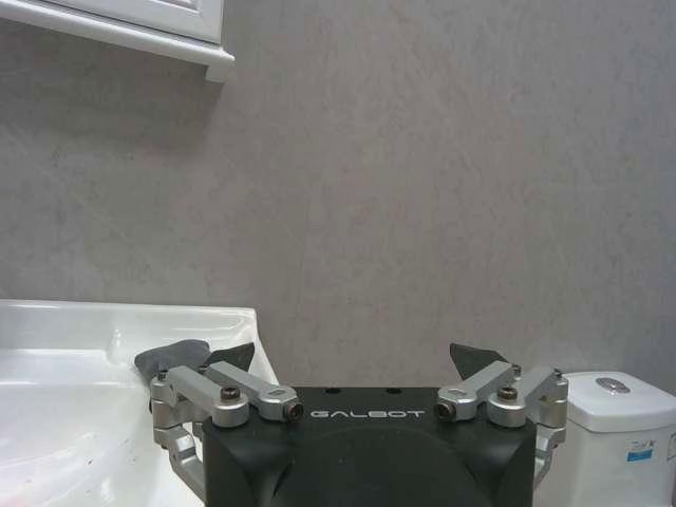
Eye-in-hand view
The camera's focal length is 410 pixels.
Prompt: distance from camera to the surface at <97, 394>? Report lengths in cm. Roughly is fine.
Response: ~54 cm.

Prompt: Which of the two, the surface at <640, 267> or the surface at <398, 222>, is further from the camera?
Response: The surface at <640, 267>.

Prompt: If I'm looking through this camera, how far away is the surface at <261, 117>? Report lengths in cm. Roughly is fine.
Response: ~68 cm.

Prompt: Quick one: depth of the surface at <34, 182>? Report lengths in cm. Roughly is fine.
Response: ~58 cm.

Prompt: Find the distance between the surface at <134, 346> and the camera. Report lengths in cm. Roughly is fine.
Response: ~62 cm.

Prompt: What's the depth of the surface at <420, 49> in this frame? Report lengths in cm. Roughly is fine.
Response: ~75 cm.

